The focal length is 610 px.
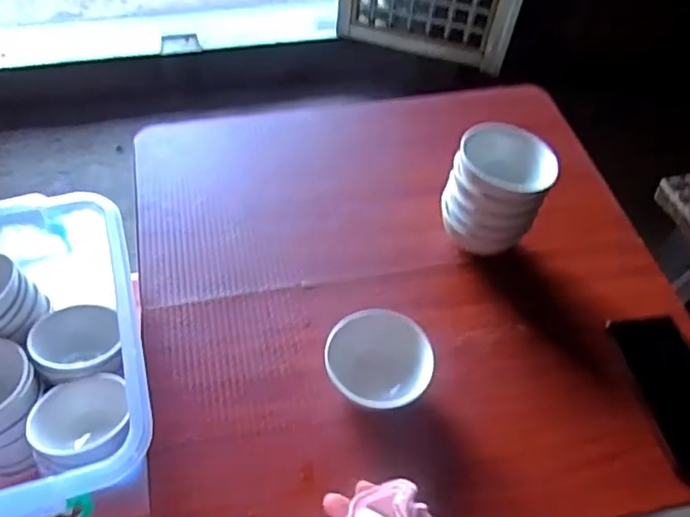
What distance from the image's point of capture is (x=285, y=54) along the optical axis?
1.647 metres

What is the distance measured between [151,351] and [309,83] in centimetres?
123.5

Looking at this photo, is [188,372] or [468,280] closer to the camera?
[188,372]

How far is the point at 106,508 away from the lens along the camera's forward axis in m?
0.666

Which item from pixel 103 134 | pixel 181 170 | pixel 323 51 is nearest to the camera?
pixel 181 170

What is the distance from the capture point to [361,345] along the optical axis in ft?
1.863

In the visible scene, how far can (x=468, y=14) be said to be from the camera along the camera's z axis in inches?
57.87

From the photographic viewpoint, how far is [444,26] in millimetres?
1501

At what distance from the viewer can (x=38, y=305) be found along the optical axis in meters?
0.642

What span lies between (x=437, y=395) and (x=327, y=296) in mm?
153

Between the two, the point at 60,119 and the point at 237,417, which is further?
the point at 60,119

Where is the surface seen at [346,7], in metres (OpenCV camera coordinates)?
(-0.002, -0.622, 1.556)

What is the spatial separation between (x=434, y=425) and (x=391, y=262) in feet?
0.603

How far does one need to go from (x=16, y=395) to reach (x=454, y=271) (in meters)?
0.463

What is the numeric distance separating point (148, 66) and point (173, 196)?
0.958 meters

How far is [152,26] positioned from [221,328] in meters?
1.219

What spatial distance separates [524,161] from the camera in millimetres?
634

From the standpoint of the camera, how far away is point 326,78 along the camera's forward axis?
168.4 cm

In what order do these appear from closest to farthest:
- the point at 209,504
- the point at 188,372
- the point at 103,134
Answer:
1. the point at 209,504
2. the point at 188,372
3. the point at 103,134

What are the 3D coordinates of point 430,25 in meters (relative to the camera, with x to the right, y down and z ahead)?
(0.198, -0.555, 1.509)

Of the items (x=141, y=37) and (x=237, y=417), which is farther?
(x=141, y=37)

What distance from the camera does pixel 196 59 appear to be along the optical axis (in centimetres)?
158.2

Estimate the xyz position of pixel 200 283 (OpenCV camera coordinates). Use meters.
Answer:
(-0.159, 0.028, 0.659)
